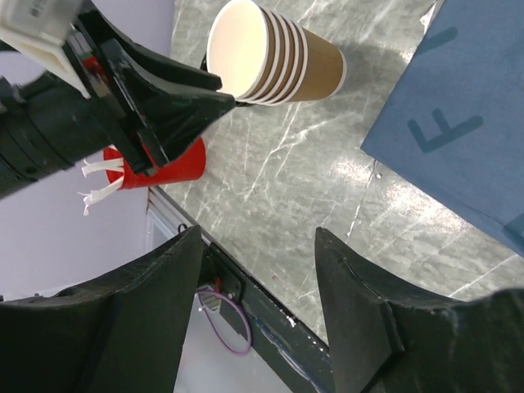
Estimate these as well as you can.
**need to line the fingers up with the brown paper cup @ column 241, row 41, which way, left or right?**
left

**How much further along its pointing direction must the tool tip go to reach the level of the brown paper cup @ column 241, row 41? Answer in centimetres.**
20 cm

